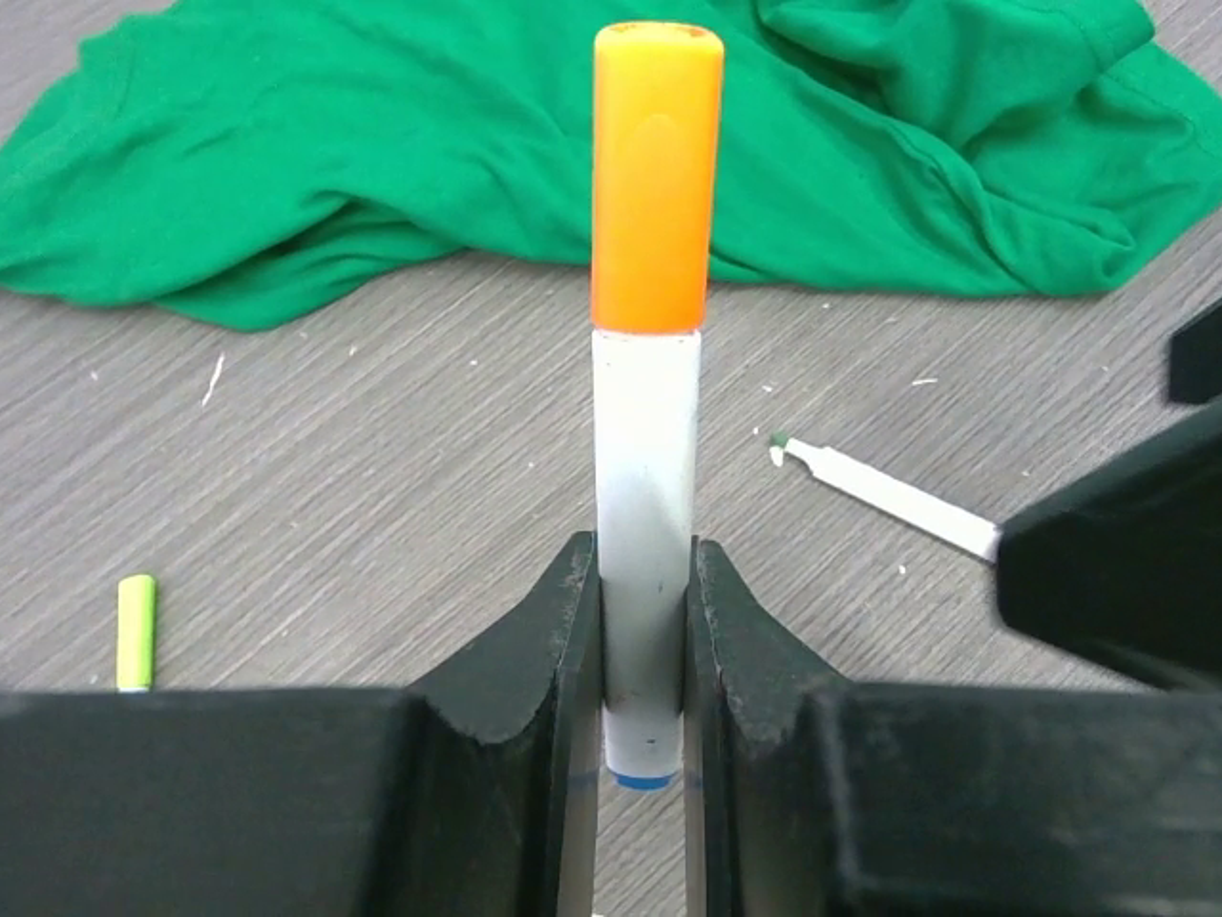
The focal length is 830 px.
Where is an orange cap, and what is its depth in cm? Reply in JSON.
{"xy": [657, 58], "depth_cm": 7.6}
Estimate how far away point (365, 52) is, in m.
0.379
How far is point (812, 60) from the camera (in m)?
0.362
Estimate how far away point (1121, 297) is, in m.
0.330
